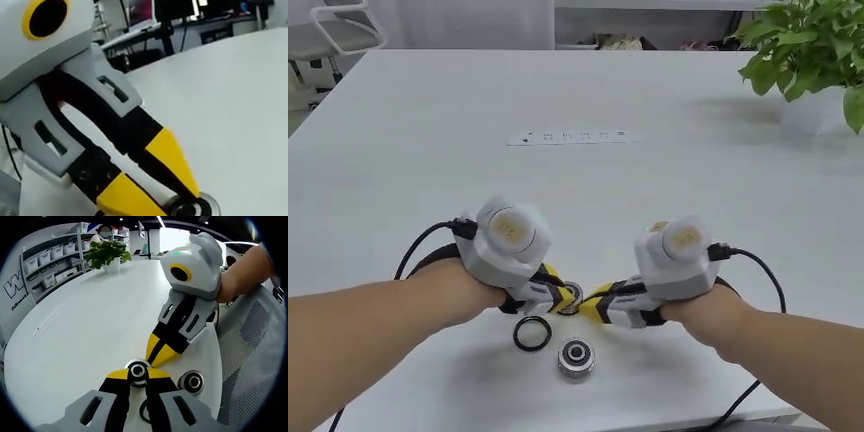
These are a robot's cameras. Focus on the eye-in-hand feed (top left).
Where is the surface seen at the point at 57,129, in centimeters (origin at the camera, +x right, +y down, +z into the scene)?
(-5.0, 1.0, 11.3)

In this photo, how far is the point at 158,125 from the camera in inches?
5.21

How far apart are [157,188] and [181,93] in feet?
0.69

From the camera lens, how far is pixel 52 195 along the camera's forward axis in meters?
0.22

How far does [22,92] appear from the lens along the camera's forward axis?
10.9cm

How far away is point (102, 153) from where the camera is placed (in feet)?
0.37

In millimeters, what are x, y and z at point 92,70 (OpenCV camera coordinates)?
(-34, -25, 133)

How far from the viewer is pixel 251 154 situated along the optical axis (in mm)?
168

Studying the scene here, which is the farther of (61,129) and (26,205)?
(26,205)

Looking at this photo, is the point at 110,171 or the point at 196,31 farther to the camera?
the point at 196,31

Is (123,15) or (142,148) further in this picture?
(123,15)

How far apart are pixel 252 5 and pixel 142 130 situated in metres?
2.41

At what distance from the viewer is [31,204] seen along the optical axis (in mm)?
215

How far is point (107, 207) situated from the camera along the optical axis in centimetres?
10.0

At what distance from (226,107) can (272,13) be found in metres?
2.27

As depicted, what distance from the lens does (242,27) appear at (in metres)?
1.92

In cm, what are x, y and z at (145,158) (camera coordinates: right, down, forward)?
(0.0, 3.1, 12.6)

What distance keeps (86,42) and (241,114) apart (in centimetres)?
19.6

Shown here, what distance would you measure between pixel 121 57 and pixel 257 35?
2.52 metres

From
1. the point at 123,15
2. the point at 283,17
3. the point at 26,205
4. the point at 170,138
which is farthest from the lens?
the point at 123,15

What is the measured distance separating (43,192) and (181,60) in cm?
48.5

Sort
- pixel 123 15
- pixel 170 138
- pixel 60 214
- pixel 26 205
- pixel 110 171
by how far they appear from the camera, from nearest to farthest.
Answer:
pixel 110 171
pixel 170 138
pixel 60 214
pixel 26 205
pixel 123 15

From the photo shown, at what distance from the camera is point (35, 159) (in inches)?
4.01
